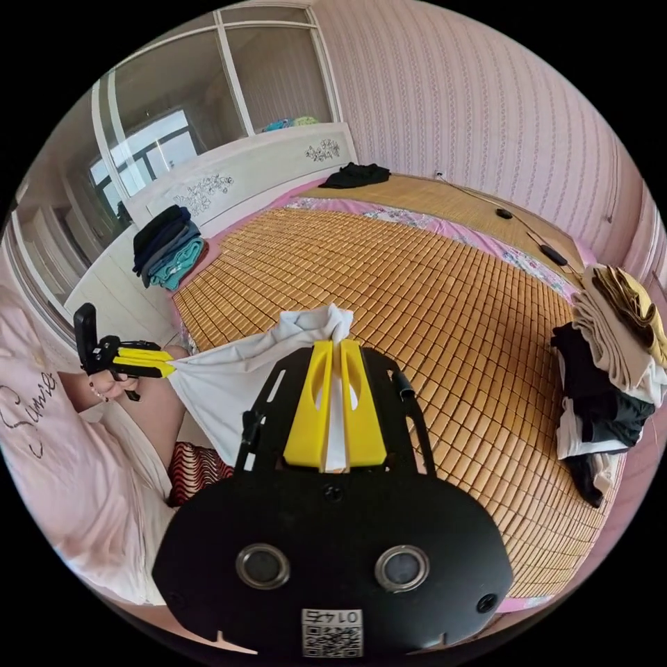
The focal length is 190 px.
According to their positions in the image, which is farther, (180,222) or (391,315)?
(180,222)

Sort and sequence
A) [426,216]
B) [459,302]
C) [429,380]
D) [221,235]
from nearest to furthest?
[429,380], [459,302], [426,216], [221,235]

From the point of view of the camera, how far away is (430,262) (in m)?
0.53

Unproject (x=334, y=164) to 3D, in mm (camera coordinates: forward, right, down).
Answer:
(1297, -10, -1534)

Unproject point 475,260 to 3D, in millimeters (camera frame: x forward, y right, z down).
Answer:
(512, 458, -260)

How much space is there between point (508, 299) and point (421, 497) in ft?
1.99

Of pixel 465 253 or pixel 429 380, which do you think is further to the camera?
pixel 465 253

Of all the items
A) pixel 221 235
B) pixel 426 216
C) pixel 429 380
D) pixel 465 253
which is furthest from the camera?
pixel 221 235

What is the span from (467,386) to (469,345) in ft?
0.32

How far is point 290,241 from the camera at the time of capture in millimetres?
732

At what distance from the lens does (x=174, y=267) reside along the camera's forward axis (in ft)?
2.02

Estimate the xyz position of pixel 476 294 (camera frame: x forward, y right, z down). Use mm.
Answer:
(434, 378, -123)

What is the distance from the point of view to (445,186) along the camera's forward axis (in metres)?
1.01

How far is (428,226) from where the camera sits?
0.67 m

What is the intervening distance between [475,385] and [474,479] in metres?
0.17

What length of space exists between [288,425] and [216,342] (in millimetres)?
516

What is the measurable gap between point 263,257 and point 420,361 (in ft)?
2.19

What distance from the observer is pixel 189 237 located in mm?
605

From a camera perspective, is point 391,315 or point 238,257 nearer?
point 391,315

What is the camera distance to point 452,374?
336mm

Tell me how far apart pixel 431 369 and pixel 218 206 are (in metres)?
1.44

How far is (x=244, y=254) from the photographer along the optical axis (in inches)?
29.43

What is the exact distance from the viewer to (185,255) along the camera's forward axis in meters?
0.62
